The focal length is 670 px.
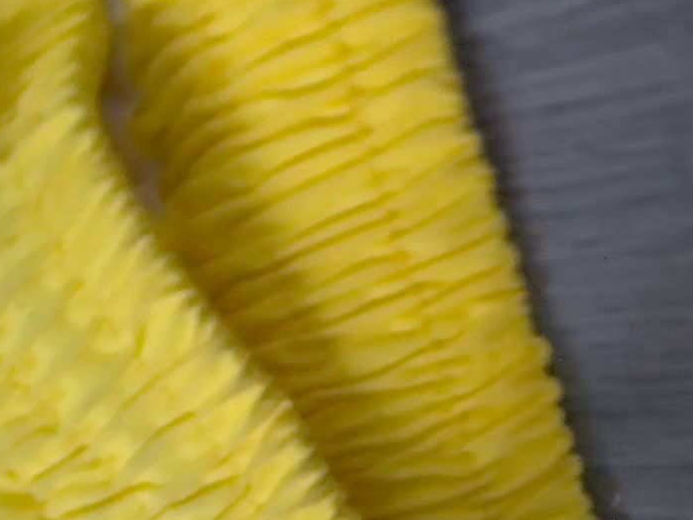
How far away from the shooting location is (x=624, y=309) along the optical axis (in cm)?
7.9

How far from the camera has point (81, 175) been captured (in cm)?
9.6

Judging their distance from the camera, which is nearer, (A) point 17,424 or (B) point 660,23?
(B) point 660,23

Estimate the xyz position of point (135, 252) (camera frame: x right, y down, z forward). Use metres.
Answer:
(-0.025, 0.000, 0.095)

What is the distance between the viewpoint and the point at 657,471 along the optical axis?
78 mm

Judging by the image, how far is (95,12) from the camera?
0.10 m

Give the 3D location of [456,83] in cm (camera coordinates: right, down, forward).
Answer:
(1.4, -2.0, 8.4)

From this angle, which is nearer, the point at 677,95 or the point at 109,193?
the point at 677,95

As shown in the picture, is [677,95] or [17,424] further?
[17,424]

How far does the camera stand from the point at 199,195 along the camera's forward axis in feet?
0.31

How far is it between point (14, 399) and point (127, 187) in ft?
0.11

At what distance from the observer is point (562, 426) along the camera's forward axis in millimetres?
82

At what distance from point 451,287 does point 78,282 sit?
0.159 feet

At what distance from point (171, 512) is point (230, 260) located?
1.36 inches

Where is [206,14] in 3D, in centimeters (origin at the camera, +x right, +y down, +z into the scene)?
(-1.5, -2.6, 9.0)

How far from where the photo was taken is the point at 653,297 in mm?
76

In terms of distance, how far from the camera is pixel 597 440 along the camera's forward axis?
0.08 meters

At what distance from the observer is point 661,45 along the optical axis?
0.07 metres

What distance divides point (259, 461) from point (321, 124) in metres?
0.04

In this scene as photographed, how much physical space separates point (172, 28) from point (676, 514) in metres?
0.09
